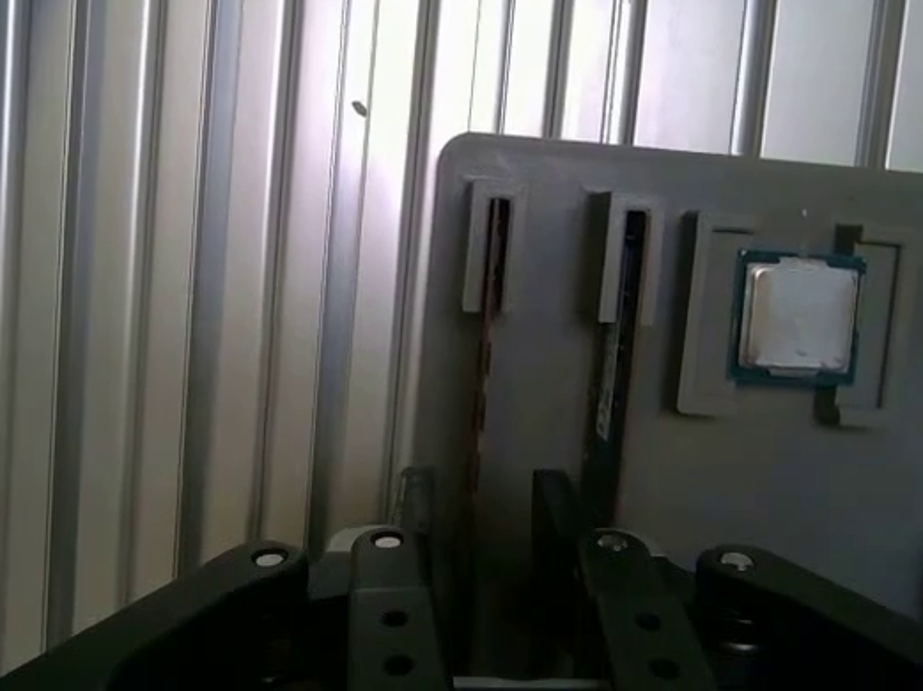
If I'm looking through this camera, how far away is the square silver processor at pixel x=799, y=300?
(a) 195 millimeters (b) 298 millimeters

(a) 195 millimeters

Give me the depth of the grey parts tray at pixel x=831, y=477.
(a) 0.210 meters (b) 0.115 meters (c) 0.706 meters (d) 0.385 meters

(a) 0.210 meters

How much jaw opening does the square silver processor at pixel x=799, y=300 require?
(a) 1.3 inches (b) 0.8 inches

(a) 1.3 inches

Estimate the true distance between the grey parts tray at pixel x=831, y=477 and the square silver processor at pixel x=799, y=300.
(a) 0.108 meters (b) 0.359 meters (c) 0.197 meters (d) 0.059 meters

(d) 0.059 meters

